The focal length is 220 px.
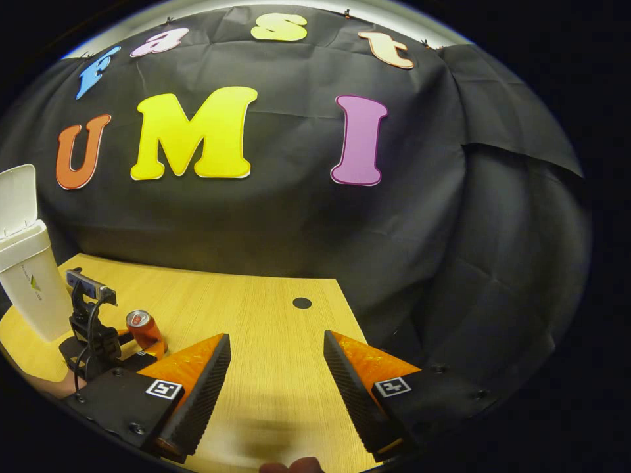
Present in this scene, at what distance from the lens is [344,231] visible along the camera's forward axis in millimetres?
610

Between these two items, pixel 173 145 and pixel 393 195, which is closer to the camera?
pixel 173 145

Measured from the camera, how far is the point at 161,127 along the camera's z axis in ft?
1.229

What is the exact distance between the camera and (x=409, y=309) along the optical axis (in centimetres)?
74.4

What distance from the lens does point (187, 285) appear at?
0.528 m

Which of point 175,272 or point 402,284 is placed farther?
point 402,284

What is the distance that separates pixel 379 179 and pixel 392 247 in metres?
0.248

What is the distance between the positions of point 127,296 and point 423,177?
3.232 ft

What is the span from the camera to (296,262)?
2.098ft

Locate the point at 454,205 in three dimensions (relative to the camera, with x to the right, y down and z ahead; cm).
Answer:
(50.9, -12.8, 63.0)

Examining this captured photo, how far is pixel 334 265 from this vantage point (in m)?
0.663

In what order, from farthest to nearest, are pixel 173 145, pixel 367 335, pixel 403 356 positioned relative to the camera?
pixel 367 335
pixel 403 356
pixel 173 145

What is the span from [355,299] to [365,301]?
4.6 cm

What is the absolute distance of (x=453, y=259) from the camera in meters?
0.634

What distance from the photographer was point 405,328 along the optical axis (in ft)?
2.414

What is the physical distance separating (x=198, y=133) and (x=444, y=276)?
92.6cm

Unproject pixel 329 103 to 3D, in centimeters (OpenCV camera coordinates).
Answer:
(5.8, -40.6, 46.2)

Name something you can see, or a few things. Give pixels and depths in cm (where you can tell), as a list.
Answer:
- can [144,328]: 23.5 cm
- desktop [263,341]: 39.2 cm
- bin [29,283]
